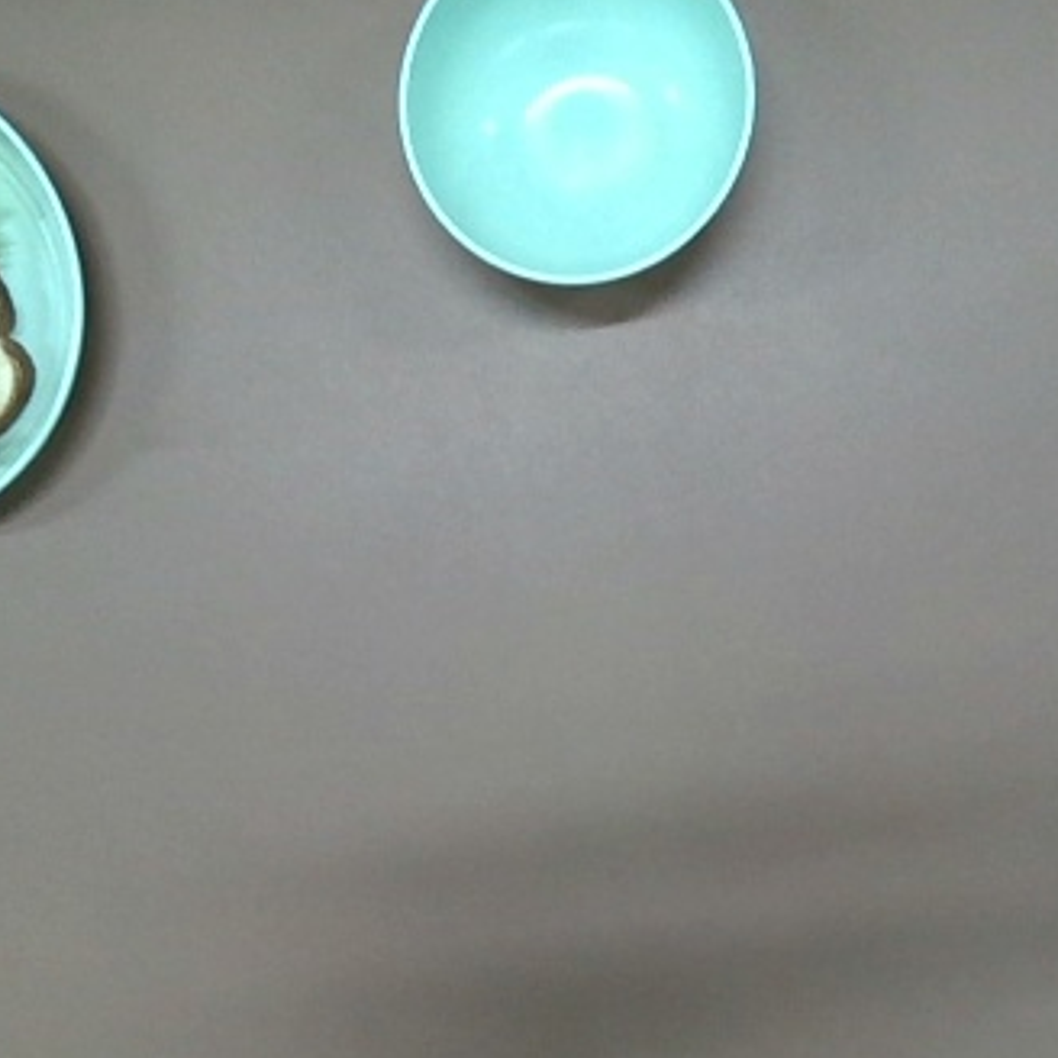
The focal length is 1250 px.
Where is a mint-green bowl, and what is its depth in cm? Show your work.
Pixel: (582, 79)
Edges: (401, 98), (753, 98)
Apparent size = 753 - 401 = 352 px
Physical size ≈ 13.3 cm
Distance from the camera = focal length · physical size / apparent size = 1250 · 13.3 / 352 = 47.2 cm
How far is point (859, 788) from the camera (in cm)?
54.8
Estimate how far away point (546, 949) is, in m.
0.56
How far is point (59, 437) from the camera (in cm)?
54.1
